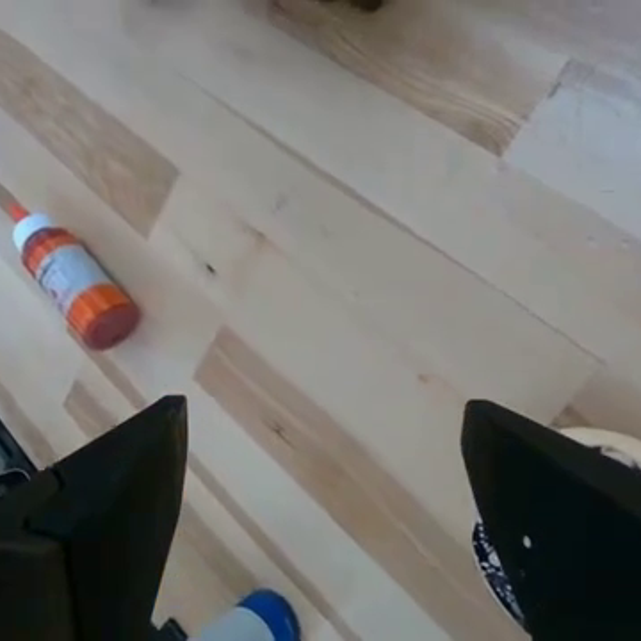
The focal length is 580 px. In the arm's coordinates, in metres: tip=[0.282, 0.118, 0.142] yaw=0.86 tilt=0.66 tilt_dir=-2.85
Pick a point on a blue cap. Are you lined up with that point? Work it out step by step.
Blue cap: at (266, 604)
Where the gripper would land if lowered vertically: (506, 362)
Offset right in the image ≈ -0.113 m
Offset up in the image ≈ -0.129 m
Image right, in the arm's axes = (cos(yaw), sin(yaw)) = (cos(0.86), sin(0.86)) = (0.652, 0.758)
Image up, in the arm's axes = (-sin(yaw), cos(yaw)) = (-0.758, 0.652)
Move = offset right × image right + offset up × image up = -0.113 × (0.652, 0.758) + (-0.129) × (-0.758, 0.652) = (0.024, -0.170) m
Goal = tip + move = (0.282, 0.118) + (0.024, -0.170) = (0.306, -0.052) m
Distance to move = √(0.024² + (-0.170)²) = 0.172 m
Lined up (within 0.02 m)? 0.172 ≥ 0.02, so no
